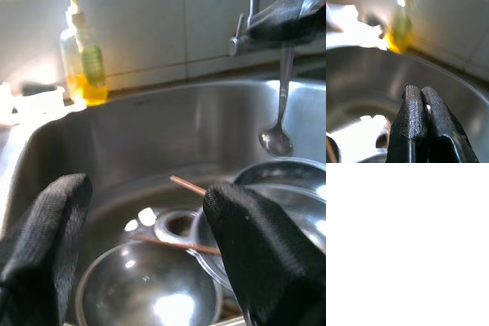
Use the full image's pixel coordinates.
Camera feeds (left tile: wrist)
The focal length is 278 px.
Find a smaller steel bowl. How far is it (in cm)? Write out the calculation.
Location: (148, 288)
Opposite edges: (79, 283), (216, 283)
Apparent size = 216 − 79 = 137 px
True size ≈ 14.7 cm
Distance = focal length × true size ÷ apparent size = 278 × 14.7 ÷ 137 = 29.8 cm
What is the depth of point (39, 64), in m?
0.515
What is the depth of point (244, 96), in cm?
50.3
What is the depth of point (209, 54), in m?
0.581
